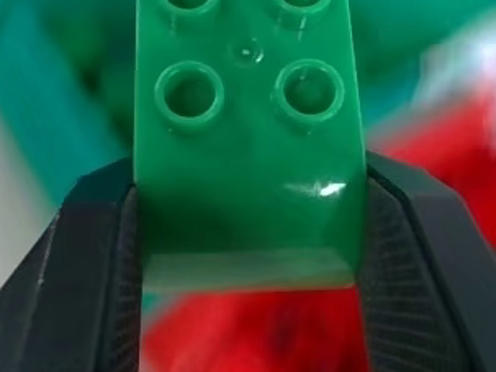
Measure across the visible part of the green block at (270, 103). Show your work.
Real span ≈ 3.0 cm
Opposite edges: (135, 107), (357, 102)
Apparent span = √((357 − 135)² + (107 − 102)²) = 222 px
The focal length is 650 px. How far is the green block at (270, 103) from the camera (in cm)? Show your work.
Depth = focal length × real span ÷ apparent span = 650 × 3.0 ÷ 222 = 8.8 cm
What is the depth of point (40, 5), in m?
0.201
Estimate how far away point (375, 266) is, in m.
0.081
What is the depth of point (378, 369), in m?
0.079
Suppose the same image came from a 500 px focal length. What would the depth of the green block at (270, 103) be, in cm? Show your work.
Depth = focal length × real span ÷ apparent span = 500 × 3.0 ÷ 222 = 6.8 cm
